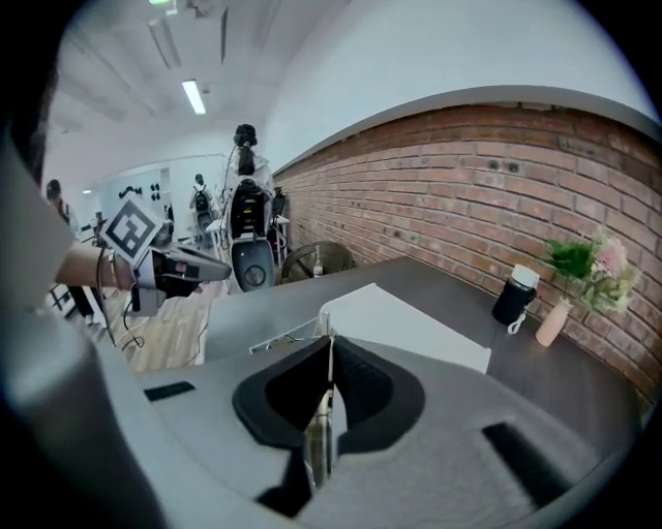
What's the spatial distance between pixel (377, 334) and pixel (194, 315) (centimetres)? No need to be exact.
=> They're about 205 cm apart.
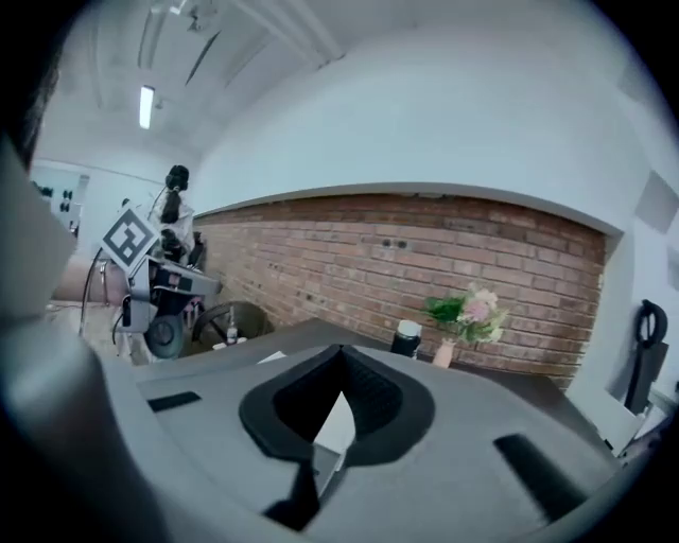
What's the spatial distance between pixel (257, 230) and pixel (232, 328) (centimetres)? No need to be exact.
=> They're about 77 cm apart.
